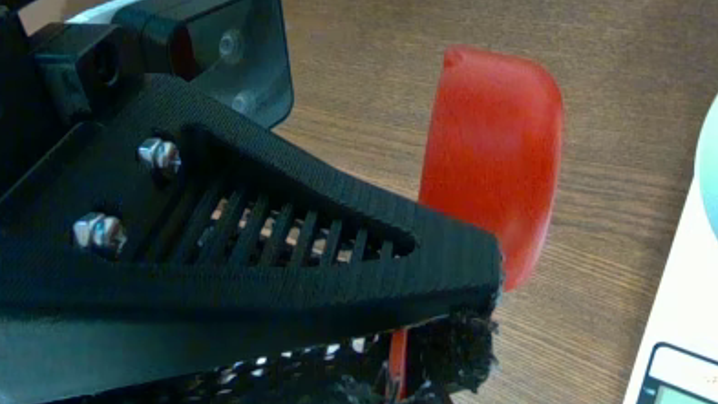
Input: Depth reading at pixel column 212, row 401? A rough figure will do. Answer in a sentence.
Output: The range from the camera to pixel column 212, row 401 is 4 in.
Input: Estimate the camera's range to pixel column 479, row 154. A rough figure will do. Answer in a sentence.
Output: The camera depth at pixel column 479, row 154 is 4 in.
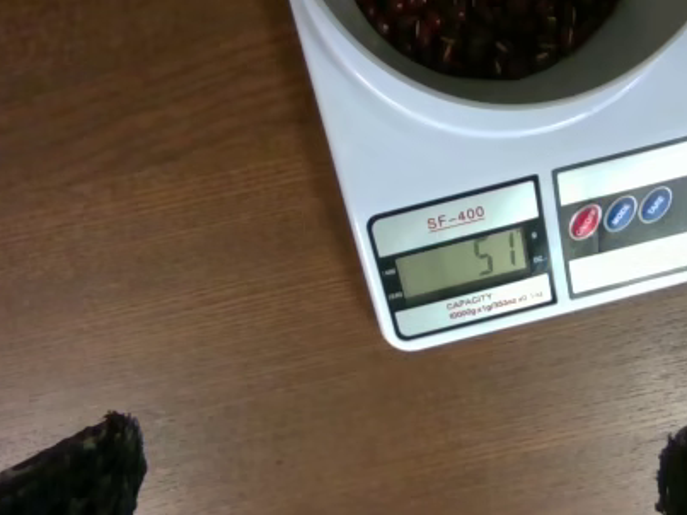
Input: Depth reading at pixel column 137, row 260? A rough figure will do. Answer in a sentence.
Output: The range from the camera to pixel column 137, row 260 is 10 in.
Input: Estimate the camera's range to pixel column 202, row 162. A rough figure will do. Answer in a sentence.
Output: The camera depth at pixel column 202, row 162 is 9 in.
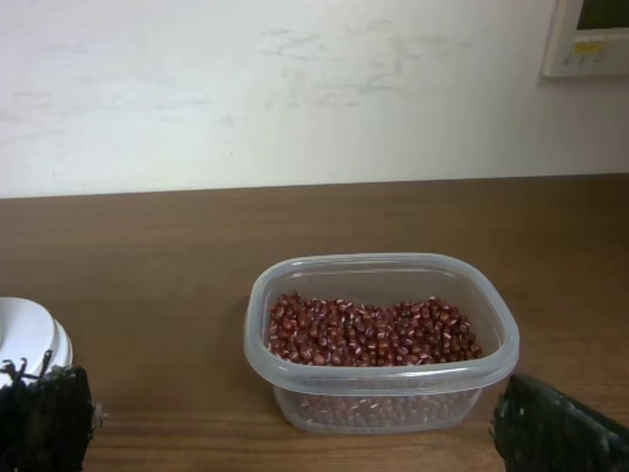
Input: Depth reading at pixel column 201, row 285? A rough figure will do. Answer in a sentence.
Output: The range from the camera to pixel column 201, row 285 is 17 in.
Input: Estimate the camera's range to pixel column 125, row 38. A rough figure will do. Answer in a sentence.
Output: The camera depth at pixel column 125, row 38 is 21 in.
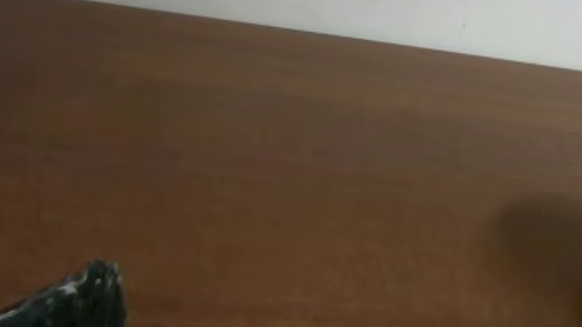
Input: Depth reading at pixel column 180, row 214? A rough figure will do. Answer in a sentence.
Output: The range from the camera to pixel column 180, row 214 is 14 in.
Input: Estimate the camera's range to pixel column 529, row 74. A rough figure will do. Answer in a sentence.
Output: The camera depth at pixel column 529, row 74 is 22 in.
